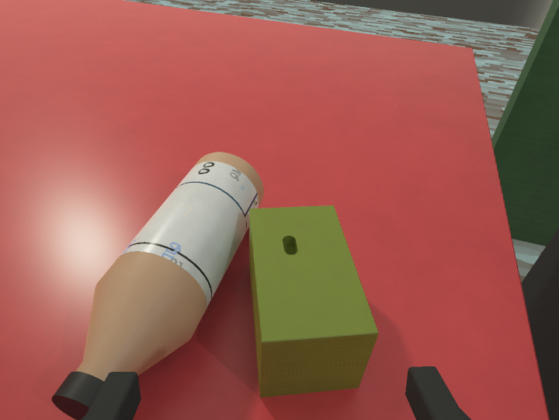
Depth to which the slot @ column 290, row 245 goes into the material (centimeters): 0.9
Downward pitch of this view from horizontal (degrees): 40
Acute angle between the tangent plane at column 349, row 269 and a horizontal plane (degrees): 0
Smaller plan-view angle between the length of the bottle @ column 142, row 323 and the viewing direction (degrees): 14
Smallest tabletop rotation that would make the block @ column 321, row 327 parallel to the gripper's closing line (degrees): 84
